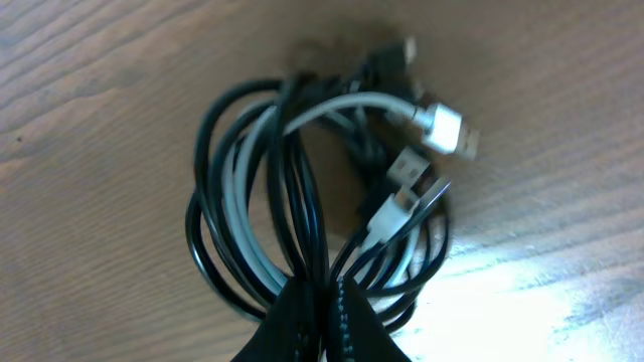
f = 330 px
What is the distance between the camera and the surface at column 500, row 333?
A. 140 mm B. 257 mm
A.
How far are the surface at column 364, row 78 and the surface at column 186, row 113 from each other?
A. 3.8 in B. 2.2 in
A.
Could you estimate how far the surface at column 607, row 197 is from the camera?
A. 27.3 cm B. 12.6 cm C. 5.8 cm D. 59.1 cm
B.
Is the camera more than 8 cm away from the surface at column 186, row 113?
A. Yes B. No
A.
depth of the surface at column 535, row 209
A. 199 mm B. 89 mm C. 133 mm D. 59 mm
C.
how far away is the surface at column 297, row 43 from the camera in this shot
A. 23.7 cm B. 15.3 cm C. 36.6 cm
B.
